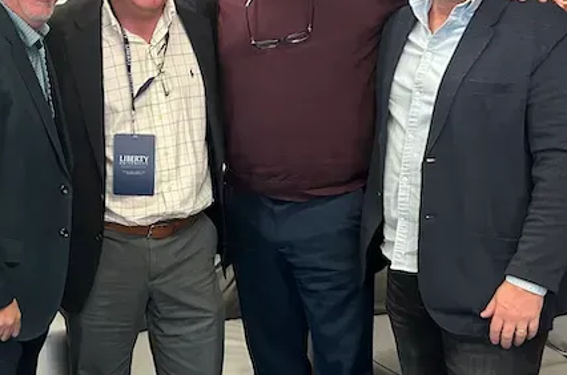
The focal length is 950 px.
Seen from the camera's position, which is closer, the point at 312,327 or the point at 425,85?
the point at 425,85

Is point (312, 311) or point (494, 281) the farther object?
point (312, 311)

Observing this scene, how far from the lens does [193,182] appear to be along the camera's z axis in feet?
7.58

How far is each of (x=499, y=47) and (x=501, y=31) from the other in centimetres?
4

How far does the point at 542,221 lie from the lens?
77.2 inches

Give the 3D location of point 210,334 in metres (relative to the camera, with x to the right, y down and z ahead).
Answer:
(-0.19, 0.38, 2.43)

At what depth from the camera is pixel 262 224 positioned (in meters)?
2.42

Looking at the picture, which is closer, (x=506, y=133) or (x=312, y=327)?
(x=506, y=133)

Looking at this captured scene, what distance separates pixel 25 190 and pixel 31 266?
167 mm

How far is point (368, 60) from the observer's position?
2.35 m

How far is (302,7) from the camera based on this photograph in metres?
2.35

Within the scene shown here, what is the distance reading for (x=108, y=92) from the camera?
222 centimetres

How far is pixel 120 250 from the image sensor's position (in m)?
2.26

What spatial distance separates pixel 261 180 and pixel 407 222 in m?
0.41

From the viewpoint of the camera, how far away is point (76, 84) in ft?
7.13

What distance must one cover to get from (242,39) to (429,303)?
801 mm

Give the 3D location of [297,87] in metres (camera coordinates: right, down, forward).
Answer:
(0.03, -0.24, 2.32)

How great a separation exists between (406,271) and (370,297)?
270mm

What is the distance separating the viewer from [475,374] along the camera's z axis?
6.84ft

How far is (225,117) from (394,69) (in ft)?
1.49

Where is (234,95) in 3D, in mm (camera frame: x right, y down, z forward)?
(-123, -230, 2375)
